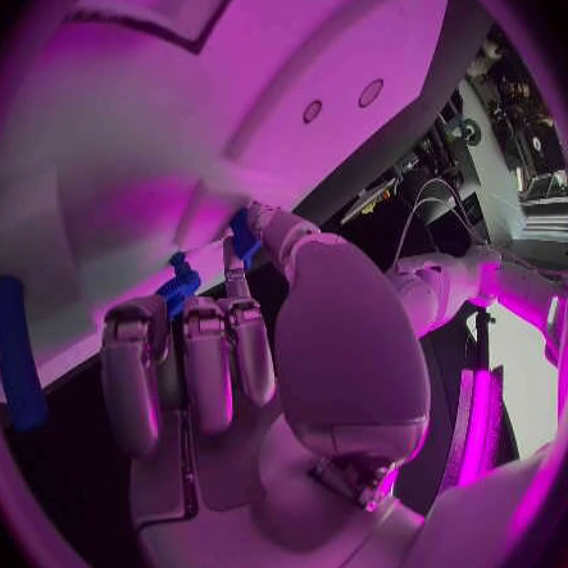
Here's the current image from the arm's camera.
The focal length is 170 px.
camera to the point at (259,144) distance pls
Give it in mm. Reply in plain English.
Roughly 79 mm.

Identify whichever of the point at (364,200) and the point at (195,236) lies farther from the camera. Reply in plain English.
Farther: the point at (364,200)

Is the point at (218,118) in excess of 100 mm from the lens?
no

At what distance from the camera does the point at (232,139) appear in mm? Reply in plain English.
Estimated at 69 mm.

